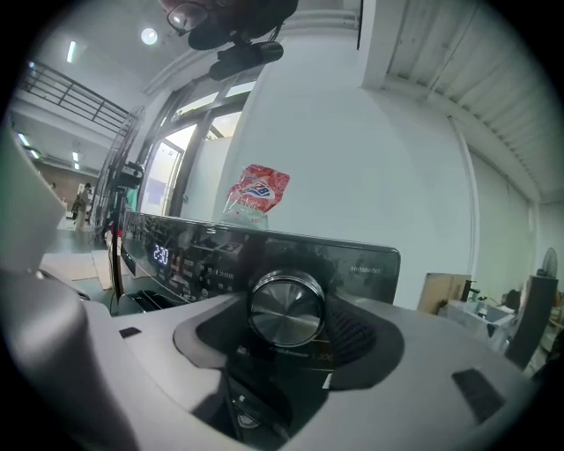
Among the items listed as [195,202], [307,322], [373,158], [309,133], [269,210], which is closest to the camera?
[307,322]

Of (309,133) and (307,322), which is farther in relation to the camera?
(309,133)

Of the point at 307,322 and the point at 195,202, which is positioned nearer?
the point at 307,322

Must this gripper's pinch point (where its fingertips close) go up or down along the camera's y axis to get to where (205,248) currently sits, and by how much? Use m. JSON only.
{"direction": "up", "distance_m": 0.031}

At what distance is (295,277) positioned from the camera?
9.5 cm

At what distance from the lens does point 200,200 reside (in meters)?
1.595

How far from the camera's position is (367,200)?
842 mm

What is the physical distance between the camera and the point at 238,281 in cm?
11.1

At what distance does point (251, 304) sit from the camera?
0.307ft

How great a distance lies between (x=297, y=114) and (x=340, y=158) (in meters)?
0.591

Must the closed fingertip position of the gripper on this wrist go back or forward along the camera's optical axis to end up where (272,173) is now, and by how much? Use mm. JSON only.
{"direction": "forward", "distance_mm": 425}

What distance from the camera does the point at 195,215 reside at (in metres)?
1.603

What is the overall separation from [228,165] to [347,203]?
3.401 feet

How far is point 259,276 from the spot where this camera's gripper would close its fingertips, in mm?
19

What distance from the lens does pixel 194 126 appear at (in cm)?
187.4

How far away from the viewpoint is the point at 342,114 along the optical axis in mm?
916

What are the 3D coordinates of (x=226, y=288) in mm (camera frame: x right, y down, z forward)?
(-54, 58, 112)

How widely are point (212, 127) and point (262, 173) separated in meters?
2.177

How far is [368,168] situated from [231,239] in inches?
42.91

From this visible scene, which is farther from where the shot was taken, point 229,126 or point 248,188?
point 229,126

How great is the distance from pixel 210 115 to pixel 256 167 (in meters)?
2.289

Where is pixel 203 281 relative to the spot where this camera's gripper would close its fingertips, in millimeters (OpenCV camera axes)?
(-75, 2, 10)

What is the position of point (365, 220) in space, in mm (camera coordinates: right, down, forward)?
(551, -41, 838)

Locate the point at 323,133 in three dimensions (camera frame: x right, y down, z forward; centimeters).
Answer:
(31.6, -76.3, 93.9)

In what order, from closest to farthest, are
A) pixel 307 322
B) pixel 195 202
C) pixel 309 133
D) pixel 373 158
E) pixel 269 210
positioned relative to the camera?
pixel 307 322
pixel 269 210
pixel 373 158
pixel 309 133
pixel 195 202

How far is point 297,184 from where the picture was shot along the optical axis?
3.134 feet

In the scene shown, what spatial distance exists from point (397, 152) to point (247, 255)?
132.3cm
